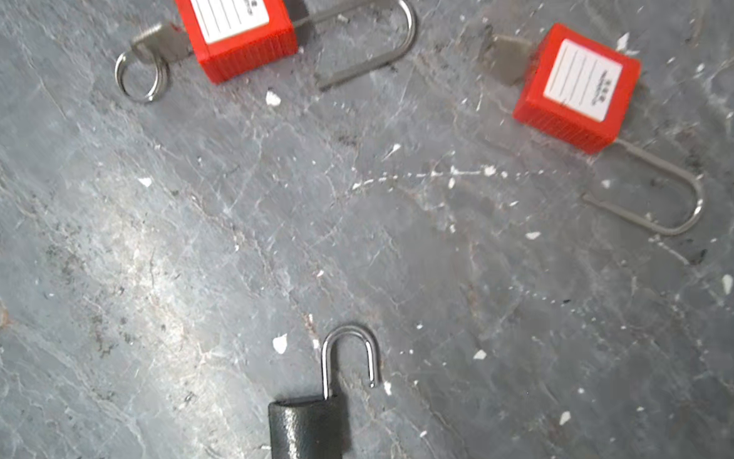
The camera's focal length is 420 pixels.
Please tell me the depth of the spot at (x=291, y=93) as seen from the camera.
21.9 cm.
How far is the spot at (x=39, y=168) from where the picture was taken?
21.3 cm.
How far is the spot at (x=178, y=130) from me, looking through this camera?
21.6 cm.
